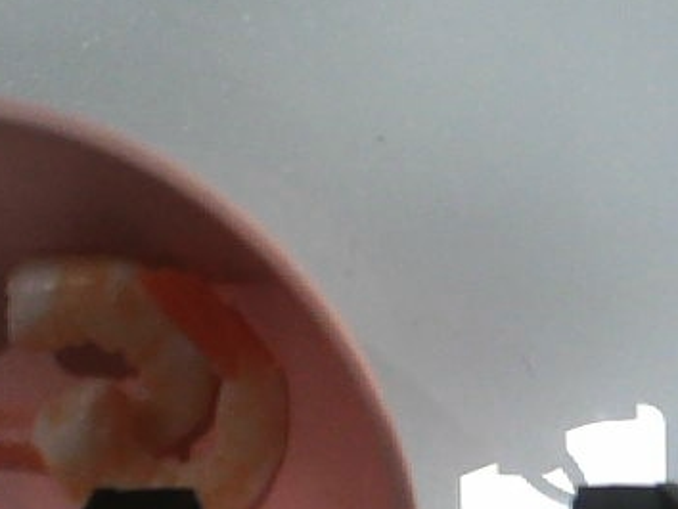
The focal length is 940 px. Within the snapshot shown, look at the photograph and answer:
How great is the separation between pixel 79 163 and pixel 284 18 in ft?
0.20

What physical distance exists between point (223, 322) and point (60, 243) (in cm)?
3.1

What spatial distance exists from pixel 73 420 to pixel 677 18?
0.14 meters

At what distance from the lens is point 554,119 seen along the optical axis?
186mm

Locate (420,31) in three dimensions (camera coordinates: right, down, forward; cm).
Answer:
(1.6, -4.3, 18.5)

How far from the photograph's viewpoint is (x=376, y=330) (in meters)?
0.19

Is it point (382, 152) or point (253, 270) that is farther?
point (382, 152)

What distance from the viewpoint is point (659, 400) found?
0.613ft

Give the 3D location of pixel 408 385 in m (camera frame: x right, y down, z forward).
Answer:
(0.014, 0.026, 0.188)

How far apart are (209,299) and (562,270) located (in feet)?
0.23

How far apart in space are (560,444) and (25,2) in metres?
0.14

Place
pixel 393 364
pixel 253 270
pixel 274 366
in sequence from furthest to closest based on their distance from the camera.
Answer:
pixel 393 364, pixel 274 366, pixel 253 270

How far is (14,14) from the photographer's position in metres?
0.19

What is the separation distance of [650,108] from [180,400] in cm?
10.6

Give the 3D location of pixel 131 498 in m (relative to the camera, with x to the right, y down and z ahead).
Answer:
(-0.023, 0.028, 0.106)

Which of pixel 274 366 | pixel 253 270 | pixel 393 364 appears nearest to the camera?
pixel 253 270

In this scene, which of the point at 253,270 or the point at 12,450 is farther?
the point at 12,450

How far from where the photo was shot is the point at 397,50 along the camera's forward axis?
0.606 feet

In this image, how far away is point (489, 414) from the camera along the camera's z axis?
0.616 feet

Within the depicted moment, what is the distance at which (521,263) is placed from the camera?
0.19 meters

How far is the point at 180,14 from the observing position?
0.18m

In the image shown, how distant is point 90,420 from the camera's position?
0.562 feet
